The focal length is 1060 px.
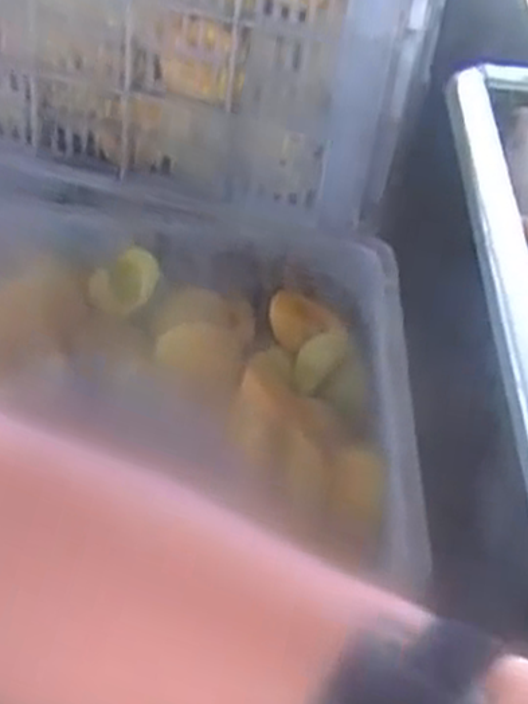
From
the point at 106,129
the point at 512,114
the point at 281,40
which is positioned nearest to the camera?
the point at 512,114

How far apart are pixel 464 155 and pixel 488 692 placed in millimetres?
481

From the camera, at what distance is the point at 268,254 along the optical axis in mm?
943

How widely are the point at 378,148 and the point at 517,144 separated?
0.850 ft

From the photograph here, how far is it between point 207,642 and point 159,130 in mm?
687

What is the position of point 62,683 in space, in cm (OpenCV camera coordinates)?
(-5.5, 9.0, 28.8)

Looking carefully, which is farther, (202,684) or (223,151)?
(223,151)

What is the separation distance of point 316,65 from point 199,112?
11.4cm

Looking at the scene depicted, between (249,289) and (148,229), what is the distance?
0.346 feet

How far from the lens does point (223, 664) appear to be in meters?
0.283

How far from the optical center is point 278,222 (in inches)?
36.80

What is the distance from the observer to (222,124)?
0.902 m

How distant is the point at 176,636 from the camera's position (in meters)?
0.284

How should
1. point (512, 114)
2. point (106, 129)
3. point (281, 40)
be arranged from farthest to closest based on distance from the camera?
point (106, 129) > point (281, 40) > point (512, 114)

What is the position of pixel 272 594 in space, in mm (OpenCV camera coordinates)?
(2, 65, 290)

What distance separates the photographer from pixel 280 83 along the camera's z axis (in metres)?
0.867

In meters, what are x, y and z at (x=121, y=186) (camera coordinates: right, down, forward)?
(-0.128, -0.149, 0.950)

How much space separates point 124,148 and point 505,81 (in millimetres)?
342

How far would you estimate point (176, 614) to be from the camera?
284mm

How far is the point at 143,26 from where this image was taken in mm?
858

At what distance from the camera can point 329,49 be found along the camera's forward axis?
839mm

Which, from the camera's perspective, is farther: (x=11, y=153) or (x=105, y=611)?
(x=11, y=153)

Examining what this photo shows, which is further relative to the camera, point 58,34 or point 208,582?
point 58,34
